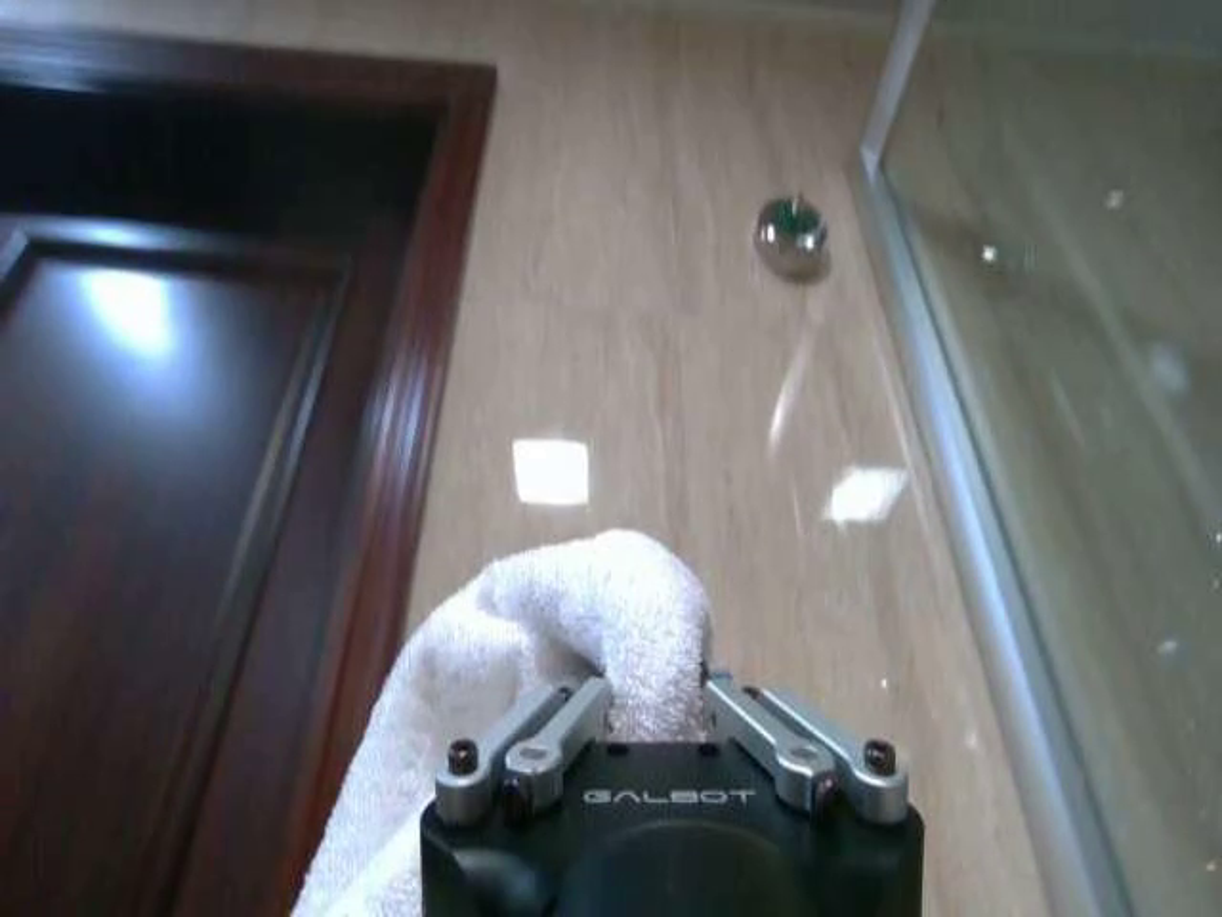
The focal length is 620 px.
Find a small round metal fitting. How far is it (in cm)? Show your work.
Location: (789, 230)
Opposite edges: (755, 238), (827, 238)
Size in the image = 827 - 755 = 72 px
Real size: about 9.0 cm
Depth = focal length * real size / size in the image = 620 * 9.0 / 72 = 77.5 cm
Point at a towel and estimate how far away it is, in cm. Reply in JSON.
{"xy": [592, 633], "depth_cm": 19.3}
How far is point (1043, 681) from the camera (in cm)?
50.0
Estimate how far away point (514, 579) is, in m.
0.218
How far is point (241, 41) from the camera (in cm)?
89.6
